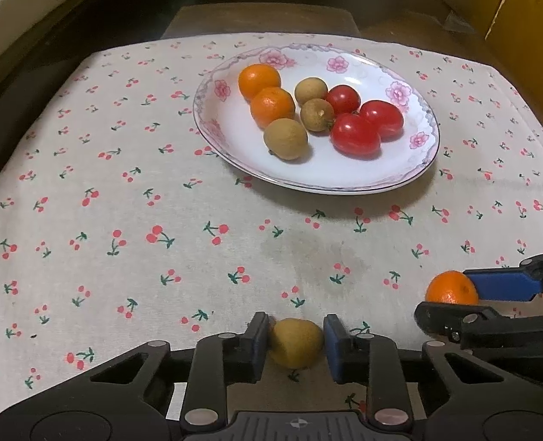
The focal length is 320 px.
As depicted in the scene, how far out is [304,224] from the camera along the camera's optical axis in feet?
0.672

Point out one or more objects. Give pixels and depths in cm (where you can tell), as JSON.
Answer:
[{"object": "cherry-print cloth", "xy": [127, 215], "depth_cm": 20.2}, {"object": "small brown fruit", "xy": [296, 349], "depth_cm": 13.6}, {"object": "white flowered plate", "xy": [299, 176]}]

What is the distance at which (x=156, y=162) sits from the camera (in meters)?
0.228

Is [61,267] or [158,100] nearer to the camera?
[61,267]

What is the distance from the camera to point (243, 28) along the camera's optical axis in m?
0.385

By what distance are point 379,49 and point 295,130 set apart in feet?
0.748

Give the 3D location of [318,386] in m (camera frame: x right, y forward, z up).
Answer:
(0.023, 0.152, -0.087)

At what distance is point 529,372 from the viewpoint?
7.5cm

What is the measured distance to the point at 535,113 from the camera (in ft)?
2.140

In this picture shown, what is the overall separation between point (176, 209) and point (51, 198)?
108 mm

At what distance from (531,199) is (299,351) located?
261mm

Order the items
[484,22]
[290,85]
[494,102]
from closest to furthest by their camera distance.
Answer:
[290,85], [494,102], [484,22]

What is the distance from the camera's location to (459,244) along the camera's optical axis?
0.201 meters

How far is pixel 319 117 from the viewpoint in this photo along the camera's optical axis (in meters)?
0.227

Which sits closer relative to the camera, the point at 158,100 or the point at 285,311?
the point at 285,311

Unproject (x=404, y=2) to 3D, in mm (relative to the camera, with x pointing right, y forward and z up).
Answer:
(555, 1103, 987)

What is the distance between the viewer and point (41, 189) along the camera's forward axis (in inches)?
8.24
